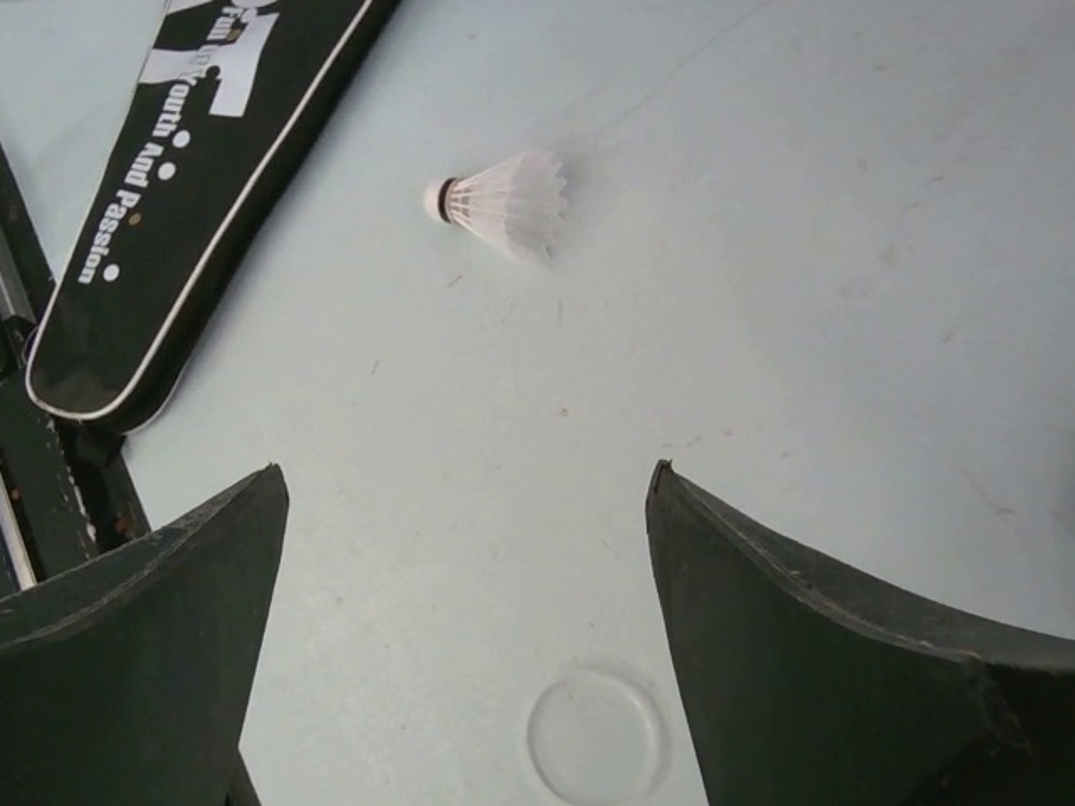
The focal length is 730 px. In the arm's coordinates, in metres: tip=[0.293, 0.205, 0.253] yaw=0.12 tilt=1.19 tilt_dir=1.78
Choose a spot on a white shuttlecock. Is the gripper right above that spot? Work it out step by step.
White shuttlecock: at (508, 202)
Where the gripper would land: (573, 565)
Offset right in the image ≈ -0.023 m
Offset up in the image ≈ 0.190 m
Image right, in the arm's axes = (cos(yaw), sin(yaw)) = (cos(0.12), sin(0.12)) = (0.993, 0.120)
Image up, in the arm's axes = (-sin(yaw), cos(yaw)) = (-0.120, 0.993)
Move = offset right × image right + offset up × image up = -0.023 × (0.993, 0.120) + 0.190 × (-0.120, 0.993) = (-0.046, 0.186) m
Target = tip + move = (0.293, 0.205) + (-0.046, 0.186) = (0.247, 0.391) m
Length of the move = √((-0.046)² + 0.186²) = 0.192 m
Lined up (within 0.02 m)? 0.192 ≥ 0.02, so no
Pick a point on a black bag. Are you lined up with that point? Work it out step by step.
Black bag: at (254, 59)
Where the gripper would land: (573, 565)
Offset right in the image ≈ -0.194 m
Offset up in the image ≈ 0.332 m
Image right, in the arm's axes = (cos(yaw), sin(yaw)) = (cos(0.12), sin(0.12)) = (0.993, 0.120)
Image up, in the arm's axes = (-sin(yaw), cos(yaw)) = (-0.120, 0.993)
Move = offset right × image right + offset up × image up = -0.194 × (0.993, 0.120) + 0.332 × (-0.120, 0.993) = (-0.232, 0.306) m
Target = tip + move = (0.293, 0.205) + (-0.232, 0.306) = (0.061, 0.511) m
Length of the move = √((-0.232)² + 0.306²) = 0.384 m
Lined up (within 0.02 m)? 0.384 ≥ 0.02, so no
